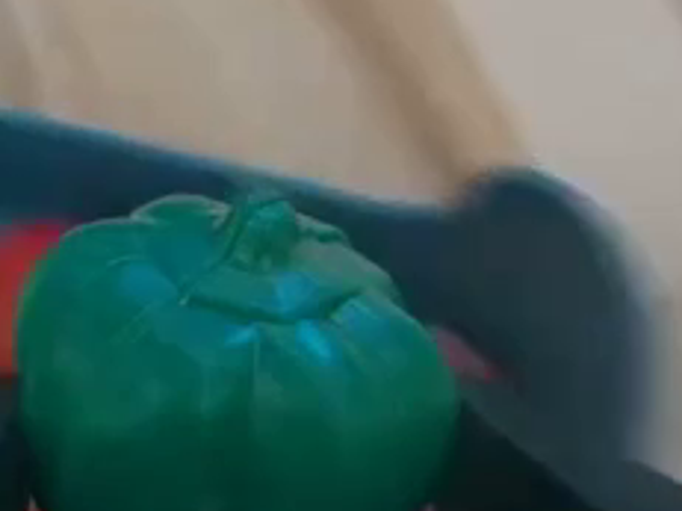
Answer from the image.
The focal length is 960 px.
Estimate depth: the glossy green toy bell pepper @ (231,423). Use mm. 85
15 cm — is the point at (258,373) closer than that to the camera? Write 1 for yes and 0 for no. 1
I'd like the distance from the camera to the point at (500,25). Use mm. 216
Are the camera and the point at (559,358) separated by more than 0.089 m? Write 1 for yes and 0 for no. 1
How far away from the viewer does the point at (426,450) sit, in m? 0.096
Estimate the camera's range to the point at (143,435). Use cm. 8.4
